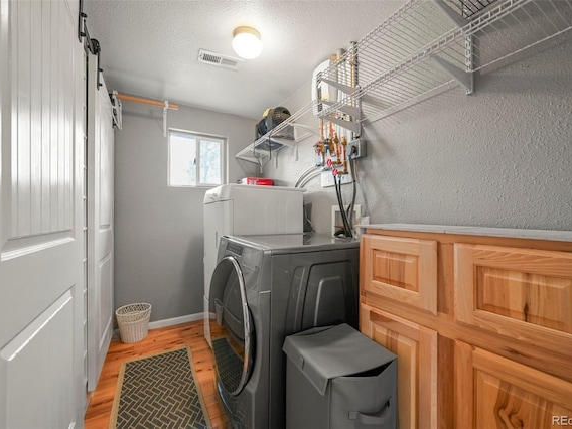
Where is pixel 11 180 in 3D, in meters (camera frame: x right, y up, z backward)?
(-0.66, 0.08, -0.61)

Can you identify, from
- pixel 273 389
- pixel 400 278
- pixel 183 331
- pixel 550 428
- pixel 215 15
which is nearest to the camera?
pixel 550 428

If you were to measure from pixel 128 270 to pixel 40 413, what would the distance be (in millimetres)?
1964

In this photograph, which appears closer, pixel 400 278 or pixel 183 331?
pixel 400 278

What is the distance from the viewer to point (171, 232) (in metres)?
2.72

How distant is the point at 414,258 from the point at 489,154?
0.59 meters

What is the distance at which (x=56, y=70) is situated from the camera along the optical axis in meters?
0.88

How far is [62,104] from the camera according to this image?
94 centimetres

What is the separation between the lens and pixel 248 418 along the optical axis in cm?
104

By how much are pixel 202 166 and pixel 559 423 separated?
121 inches

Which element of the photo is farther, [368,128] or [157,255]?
[157,255]

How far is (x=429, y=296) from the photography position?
0.76m

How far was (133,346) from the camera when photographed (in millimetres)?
2256

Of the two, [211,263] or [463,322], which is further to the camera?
[211,263]

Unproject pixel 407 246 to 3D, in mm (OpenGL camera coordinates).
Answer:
(421, -110, -826)

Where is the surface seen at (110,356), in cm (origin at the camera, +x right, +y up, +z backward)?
(-146, -119, -210)

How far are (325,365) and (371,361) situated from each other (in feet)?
0.51

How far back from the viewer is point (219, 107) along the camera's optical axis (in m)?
2.76

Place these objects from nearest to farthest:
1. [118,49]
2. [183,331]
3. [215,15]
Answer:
[215,15] → [118,49] → [183,331]

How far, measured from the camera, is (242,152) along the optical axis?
279 cm

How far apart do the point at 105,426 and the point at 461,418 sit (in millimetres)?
1791

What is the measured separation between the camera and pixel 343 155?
64.6 inches

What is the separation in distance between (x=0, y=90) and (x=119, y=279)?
236 cm
